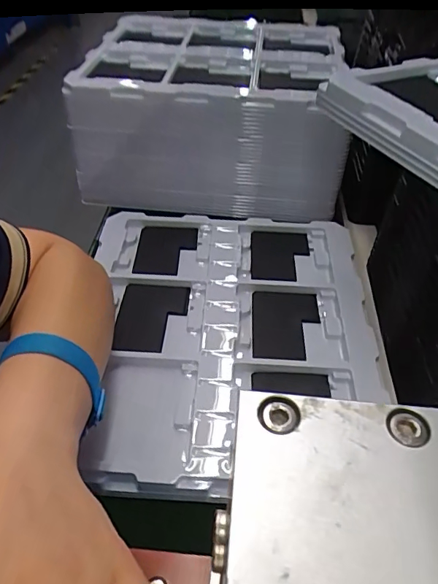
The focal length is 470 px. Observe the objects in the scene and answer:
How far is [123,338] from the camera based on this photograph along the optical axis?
0.405 metres

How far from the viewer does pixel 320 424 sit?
0.106 meters

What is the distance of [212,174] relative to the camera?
57.5cm

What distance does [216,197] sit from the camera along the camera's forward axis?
1.945 feet

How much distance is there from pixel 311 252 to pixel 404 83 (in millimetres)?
186

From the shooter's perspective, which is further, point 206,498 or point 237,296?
point 237,296

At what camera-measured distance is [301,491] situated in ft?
0.311

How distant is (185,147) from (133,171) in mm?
91

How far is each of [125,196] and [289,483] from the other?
56.8 cm

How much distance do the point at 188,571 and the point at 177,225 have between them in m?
0.395

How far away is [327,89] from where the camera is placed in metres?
0.362

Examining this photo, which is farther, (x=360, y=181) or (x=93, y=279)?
(x=360, y=181)

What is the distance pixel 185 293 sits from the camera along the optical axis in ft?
1.542

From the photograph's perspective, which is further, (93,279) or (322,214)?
(322,214)

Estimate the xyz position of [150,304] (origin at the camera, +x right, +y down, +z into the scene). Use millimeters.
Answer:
(-67, 12, 456)

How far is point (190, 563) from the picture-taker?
20.5 centimetres

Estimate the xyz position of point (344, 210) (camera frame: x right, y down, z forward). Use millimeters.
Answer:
(164, -106, 609)

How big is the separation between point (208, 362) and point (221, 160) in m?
0.268

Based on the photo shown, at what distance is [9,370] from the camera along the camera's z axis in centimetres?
24.9

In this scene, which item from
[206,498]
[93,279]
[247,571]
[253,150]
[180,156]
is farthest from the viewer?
[180,156]

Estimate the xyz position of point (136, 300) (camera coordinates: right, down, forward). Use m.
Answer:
(-0.081, 0.008, 0.461)

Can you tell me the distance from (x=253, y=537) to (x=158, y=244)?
1.455 ft

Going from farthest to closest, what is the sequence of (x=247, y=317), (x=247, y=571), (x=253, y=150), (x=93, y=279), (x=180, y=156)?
1. (x=180, y=156)
2. (x=253, y=150)
3. (x=247, y=317)
4. (x=93, y=279)
5. (x=247, y=571)
